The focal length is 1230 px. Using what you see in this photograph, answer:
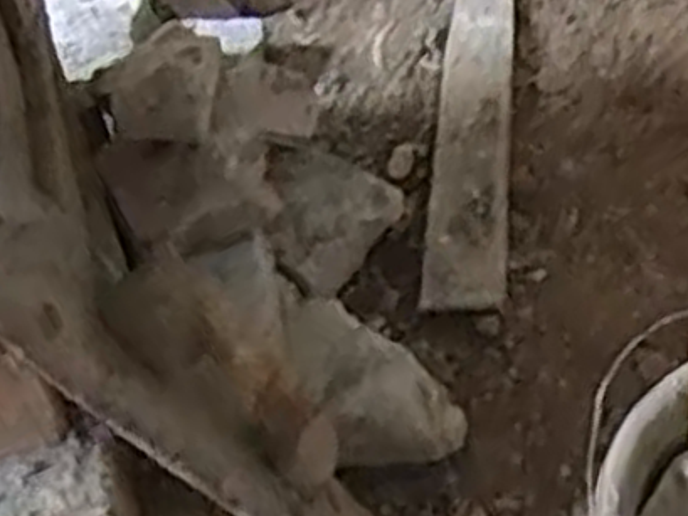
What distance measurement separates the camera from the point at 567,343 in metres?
1.105

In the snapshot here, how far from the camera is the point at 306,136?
119.9 cm

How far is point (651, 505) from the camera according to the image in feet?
2.761

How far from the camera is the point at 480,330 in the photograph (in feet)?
3.648

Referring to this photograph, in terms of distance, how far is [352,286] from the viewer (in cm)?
116.8

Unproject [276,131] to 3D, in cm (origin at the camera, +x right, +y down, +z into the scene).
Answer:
(-6.2, -11.8, 116.3)

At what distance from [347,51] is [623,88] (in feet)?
1.027

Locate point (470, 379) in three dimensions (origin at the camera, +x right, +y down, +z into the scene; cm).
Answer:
(11.2, 10.7, 109.1)

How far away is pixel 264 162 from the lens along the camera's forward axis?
1173 mm

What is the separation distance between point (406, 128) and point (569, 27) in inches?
9.25

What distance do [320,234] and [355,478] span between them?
0.224 metres

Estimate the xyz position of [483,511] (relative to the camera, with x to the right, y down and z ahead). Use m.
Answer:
(0.114, 0.206, 1.003)

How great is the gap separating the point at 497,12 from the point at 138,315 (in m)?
0.813

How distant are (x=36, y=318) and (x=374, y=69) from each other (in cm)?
76.5

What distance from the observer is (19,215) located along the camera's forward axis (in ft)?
2.323

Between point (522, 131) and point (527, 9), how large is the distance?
0.209 meters

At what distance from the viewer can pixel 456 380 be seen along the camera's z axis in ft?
3.584

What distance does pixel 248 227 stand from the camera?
98.5 cm
